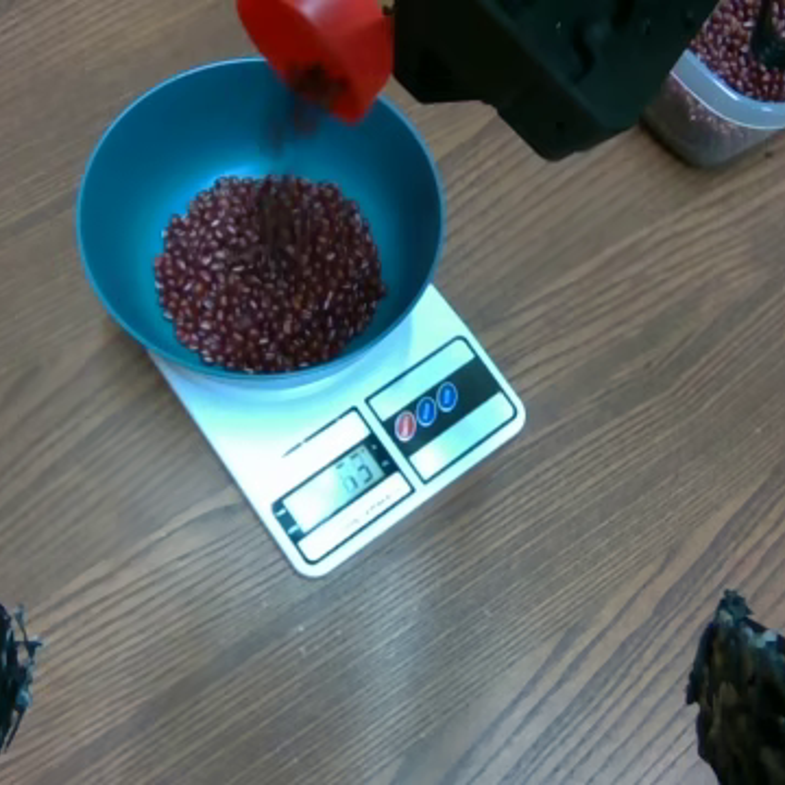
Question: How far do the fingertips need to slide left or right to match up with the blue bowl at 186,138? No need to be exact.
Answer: Best guess: 0.09 metres left.

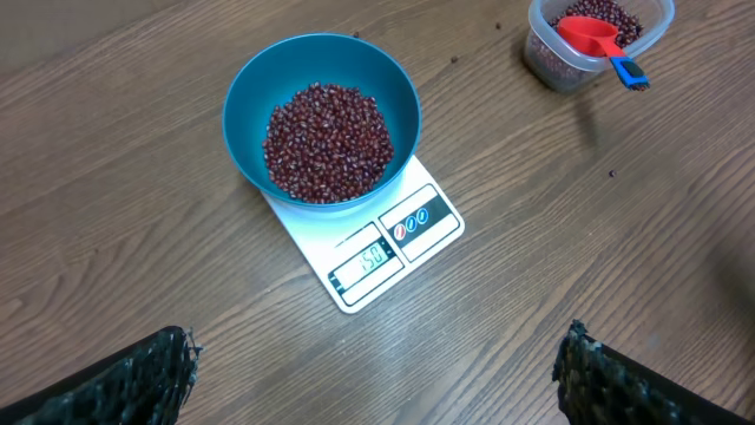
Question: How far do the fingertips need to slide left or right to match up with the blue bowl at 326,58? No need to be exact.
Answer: Best guess: 0.05 metres left.

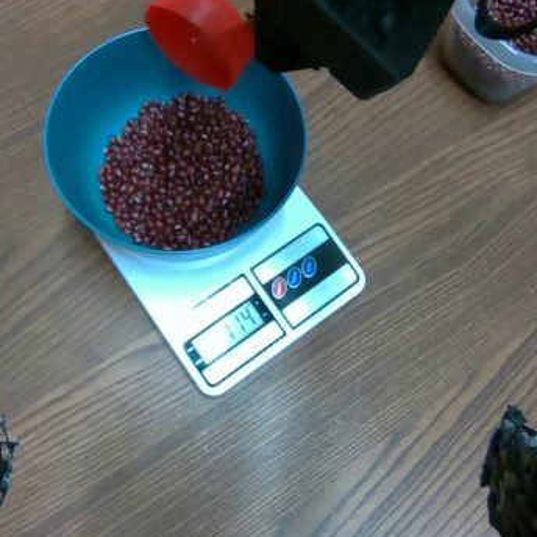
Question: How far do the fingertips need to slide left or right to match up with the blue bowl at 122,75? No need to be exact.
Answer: Best guess: 0.09 metres left.

